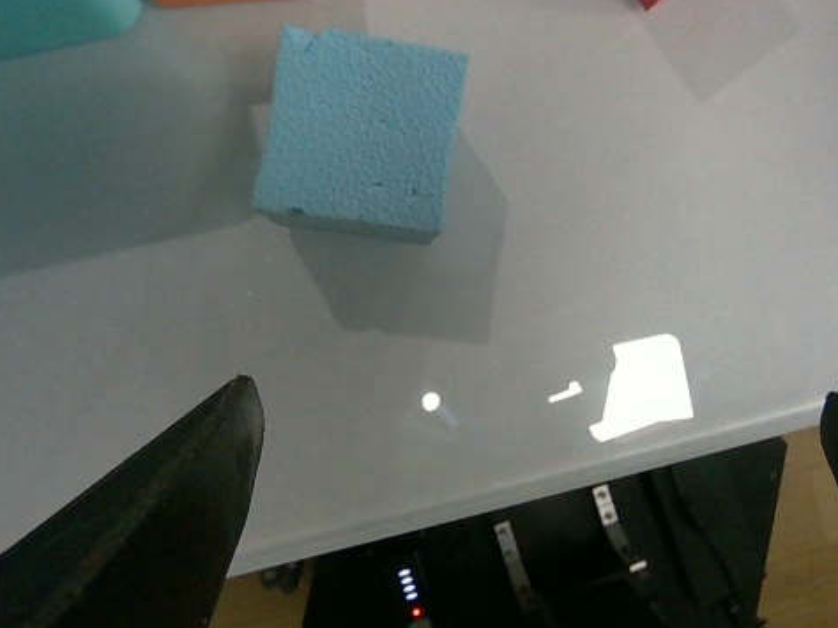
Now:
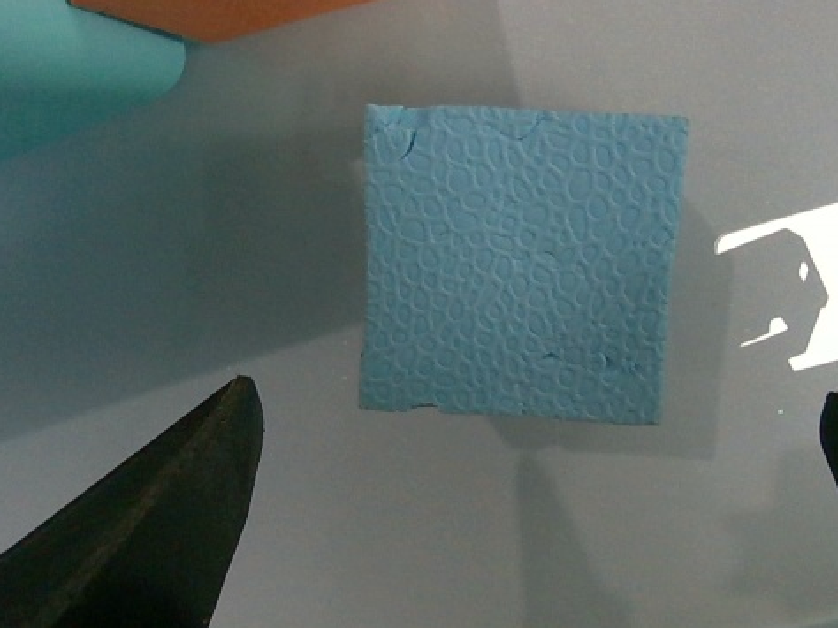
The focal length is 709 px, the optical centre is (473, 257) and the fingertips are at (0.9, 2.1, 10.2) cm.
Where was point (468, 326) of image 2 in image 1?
[329, 161]
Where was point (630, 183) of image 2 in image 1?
[433, 86]
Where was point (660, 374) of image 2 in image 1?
[443, 201]
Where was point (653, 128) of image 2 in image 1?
[448, 57]
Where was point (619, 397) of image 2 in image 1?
[418, 213]
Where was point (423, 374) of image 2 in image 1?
[297, 188]
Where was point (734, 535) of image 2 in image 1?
[501, 401]
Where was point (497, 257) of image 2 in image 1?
[351, 120]
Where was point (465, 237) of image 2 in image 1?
[333, 106]
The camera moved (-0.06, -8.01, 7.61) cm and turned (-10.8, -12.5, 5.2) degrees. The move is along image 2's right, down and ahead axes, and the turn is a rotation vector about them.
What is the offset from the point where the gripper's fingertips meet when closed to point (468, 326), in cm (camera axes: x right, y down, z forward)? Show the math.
Match in image 1: (329, 161)
Lens distortion: small
Without the rotation = (329, 161) rotated by (10.8, 12.5, -5.2) degrees = (469, 30)
Parallax in y = 30 - 326 = -296 px
Pixels from centre = 30 - 257 = -227 px
Depth = (focal length · move down - pixels from centre · move ahead) / parallax = (709 · (-8.01) - (-227) · 7.61) / (-296) = (-5679.09 - (-1727.47)) / (-296) = -3951.62 / (-296) = 13.4 cm
Right of the camera = (x - centre x) · depth / focal length = (468 - 473) · 13.4 / 709 = -0.1 cm
Down from the camera = (y - centre y) · depth / focal length = (326 - 257) · 13.4 / 709 = 1.3 cm
Offset = (right, down, depth) - fingertips = (-0.1, 1.3, 13.4) - (0.9, 2.1, 10.2) = (-1.0, -0.8, 3.2) cm
Would closing now pinch that exact spot? no
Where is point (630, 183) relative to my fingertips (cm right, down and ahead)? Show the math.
Match in image 1: (433, 86)
Lens distortion: small
Without the rotation = (433, 86) rotated by (10.8, 12.5, -5.2) degrees = (568, -69)
Parallax in y = -69 - 183 = -252 px
Pixels from centre = -69 - 257 = -326 px
Depth = (focal length · move down - pixels from centre · move ahead) / parallax = (709 · (-8.01) - (-326) · 7.61) / (-252) = (-5679.09 - (-2480.86)) / (-252) = -3198.23 / (-252) = 12.7 cm
Right of the camera = (x - centre x) · depth / focal length = (630 - 473) · 12.7 / 709 = 2.8 cm
Down from the camera = (y - centre y) · depth / focal length = (183 - 257) · 12.7 / 709 = -1.3 cm
Offset = (right, down, depth) - fingertips = (2.8, -1.3, 12.7) - (0.9, 2.1, 10.2) = (1.9, -3.4, 2.5) cm
Would closing now pinch that exact spot? no
